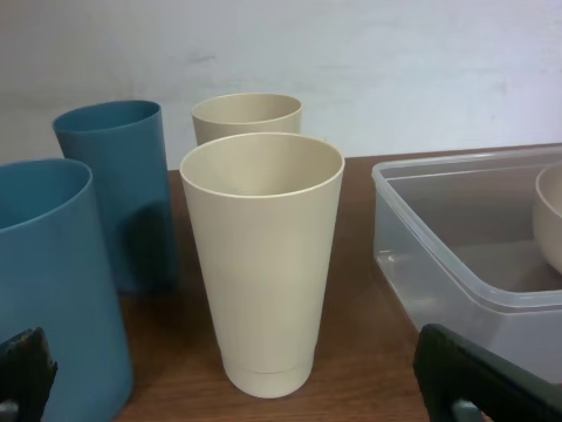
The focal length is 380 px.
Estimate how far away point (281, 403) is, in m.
0.27
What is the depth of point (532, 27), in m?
0.54
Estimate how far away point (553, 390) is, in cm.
6.2
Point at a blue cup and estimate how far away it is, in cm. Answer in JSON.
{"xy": [110, 133], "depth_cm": 28.2}
